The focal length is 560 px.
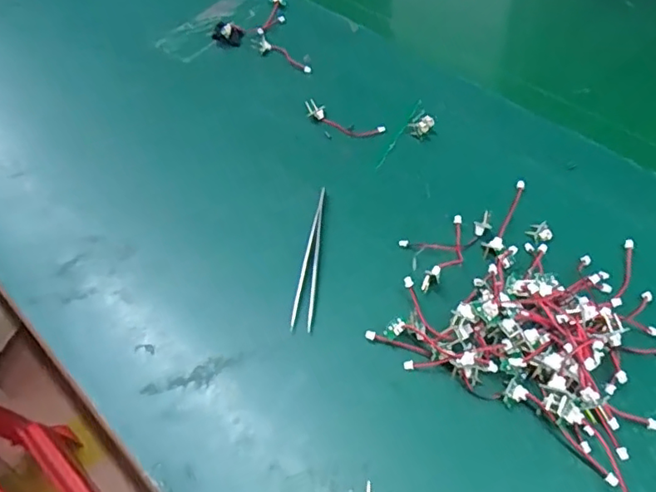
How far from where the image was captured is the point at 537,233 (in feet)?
1.12

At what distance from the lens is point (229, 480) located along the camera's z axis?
0.27 metres

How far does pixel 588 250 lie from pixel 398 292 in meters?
0.12

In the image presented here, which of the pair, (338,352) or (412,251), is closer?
(338,352)

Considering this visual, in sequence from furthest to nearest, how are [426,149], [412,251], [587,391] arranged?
[426,149] > [412,251] > [587,391]

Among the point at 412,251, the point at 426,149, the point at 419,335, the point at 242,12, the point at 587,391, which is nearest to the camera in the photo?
the point at 587,391

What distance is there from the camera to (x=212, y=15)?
21.27 inches

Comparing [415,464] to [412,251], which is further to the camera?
[412,251]

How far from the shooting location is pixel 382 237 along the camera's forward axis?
0.35m

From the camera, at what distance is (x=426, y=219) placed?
1.161ft

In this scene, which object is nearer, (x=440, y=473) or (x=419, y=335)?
(x=440, y=473)

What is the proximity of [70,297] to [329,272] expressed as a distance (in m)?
0.16

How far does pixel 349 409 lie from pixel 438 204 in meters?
0.15

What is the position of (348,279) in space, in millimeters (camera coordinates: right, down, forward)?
(12, 20, 330)

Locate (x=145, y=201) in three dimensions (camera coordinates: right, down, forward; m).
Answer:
(-0.130, -0.032, 0.405)

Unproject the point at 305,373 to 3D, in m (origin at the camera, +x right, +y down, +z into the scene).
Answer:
(-0.012, 0.068, 0.297)

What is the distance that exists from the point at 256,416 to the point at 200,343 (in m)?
0.06

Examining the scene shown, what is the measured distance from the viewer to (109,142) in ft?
1.52

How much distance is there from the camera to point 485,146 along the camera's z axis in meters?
0.39

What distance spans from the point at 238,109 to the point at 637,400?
1.120 feet

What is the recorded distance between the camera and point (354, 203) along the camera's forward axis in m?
0.37

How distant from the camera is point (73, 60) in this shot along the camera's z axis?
1.891 feet

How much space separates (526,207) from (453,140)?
3.14 inches
